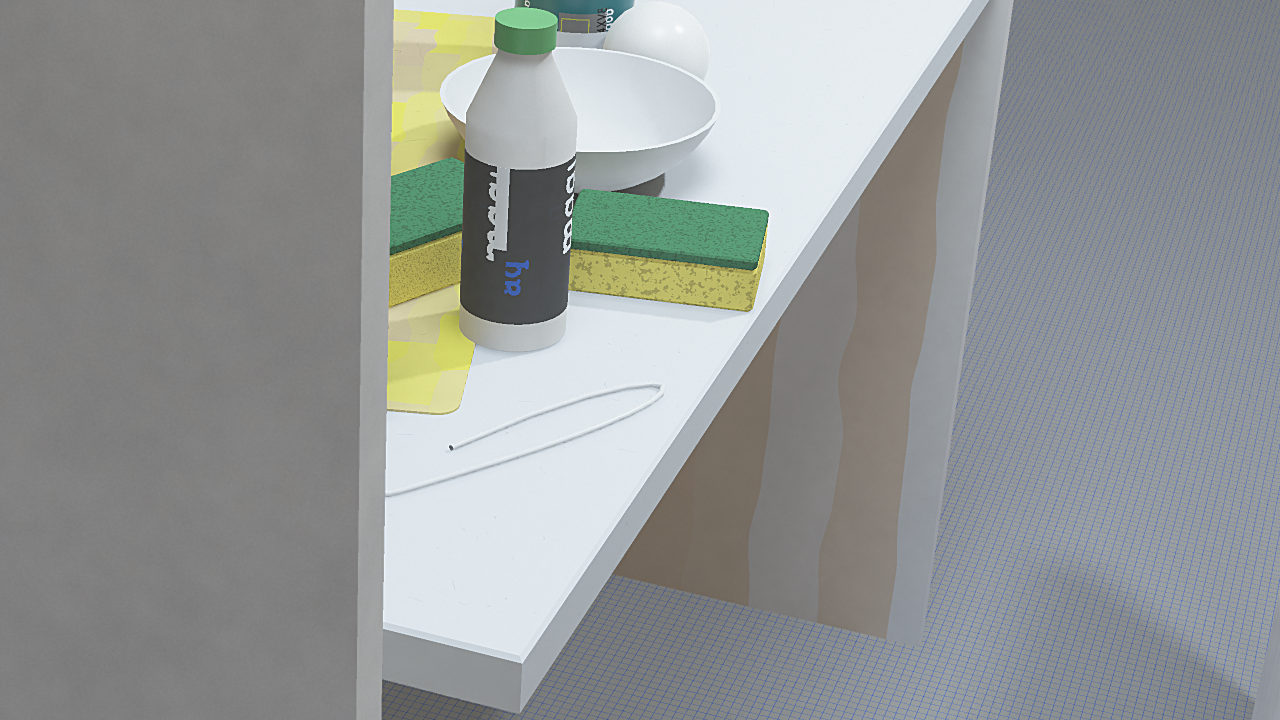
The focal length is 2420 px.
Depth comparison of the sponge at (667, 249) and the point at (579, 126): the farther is the point at (579, 126).
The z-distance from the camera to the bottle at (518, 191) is four feet.
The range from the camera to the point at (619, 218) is four feet.
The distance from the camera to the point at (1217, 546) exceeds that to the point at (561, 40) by three feet.
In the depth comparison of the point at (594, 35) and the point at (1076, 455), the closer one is the point at (594, 35).
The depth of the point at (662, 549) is seven feet.
